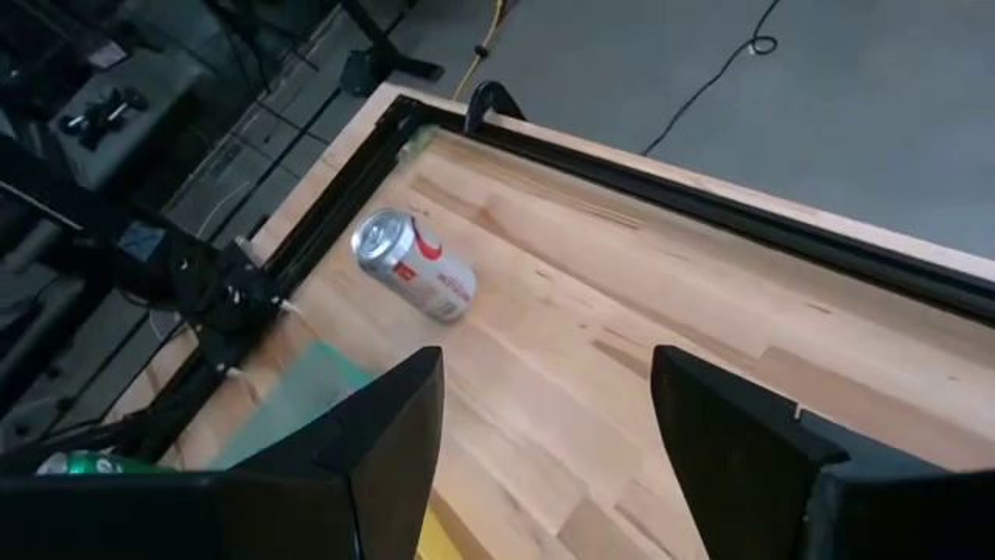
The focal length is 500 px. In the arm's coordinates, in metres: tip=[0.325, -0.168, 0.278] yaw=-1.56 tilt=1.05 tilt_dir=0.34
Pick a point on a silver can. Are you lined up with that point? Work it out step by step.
Silver can: at (426, 274)
Where the gripper would land if lowered straight down: (744, 535)
Error right in the image ≈ -0.204 m
Error up in the image ≈ 0.214 m
Image right, in the arm's axes = (cos(yaw), sin(yaw)) = (cos(-1.56), sin(-1.56)) = (0.011, -1.000)
Image up, in the arm's axes = (-sin(yaw), cos(yaw)) = (1.000, 0.011)
Move = error right × image right + error up × image up = -0.204 × (0.011, -1.000) + 0.214 × (1.000, 0.011) = (0.212, 0.206) m
Target = tip + move = (0.325, -0.168) + (0.212, 0.206) = (0.537, 0.038) m
Length of the move = √(0.212² + 0.206²) = 0.296 m
Lined up (within 0.02 m)? 0.296 ≥ 0.02, so no
